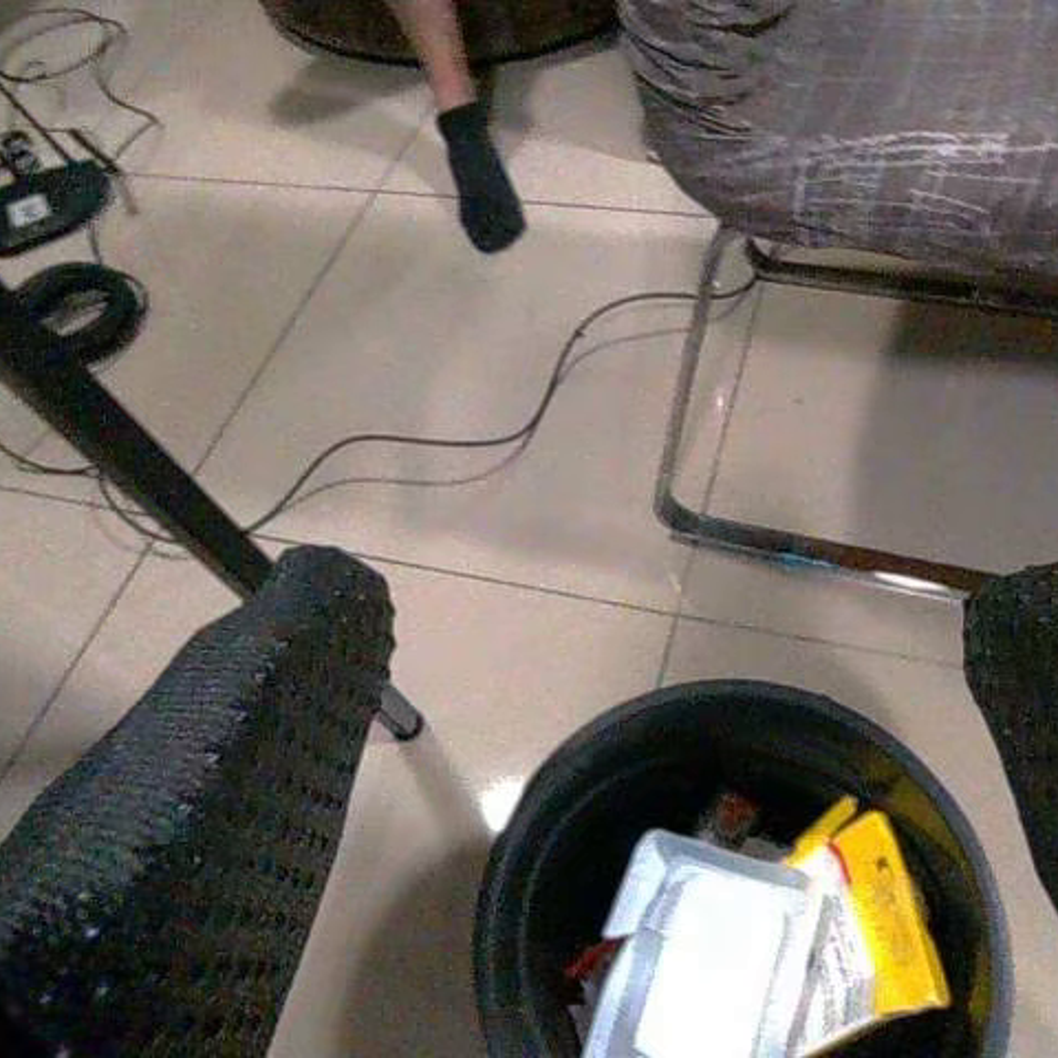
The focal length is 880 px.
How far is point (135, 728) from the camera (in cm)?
6.7
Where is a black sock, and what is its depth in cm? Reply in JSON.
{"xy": [492, 221], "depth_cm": 113.5}
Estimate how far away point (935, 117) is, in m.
0.495
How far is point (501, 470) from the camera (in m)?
0.946
